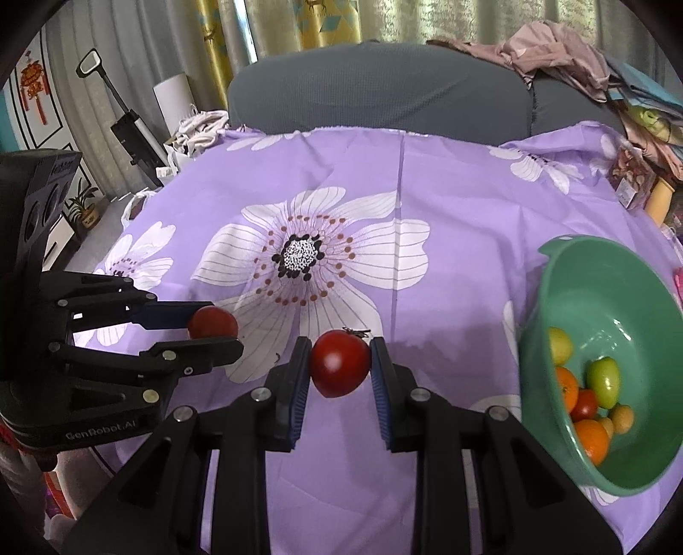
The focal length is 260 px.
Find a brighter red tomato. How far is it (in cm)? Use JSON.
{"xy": [340, 369], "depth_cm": 10.4}
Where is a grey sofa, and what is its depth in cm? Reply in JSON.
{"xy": [375, 90], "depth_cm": 45.2}
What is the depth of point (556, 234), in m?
0.230
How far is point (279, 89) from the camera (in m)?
0.507
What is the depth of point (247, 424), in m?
0.063
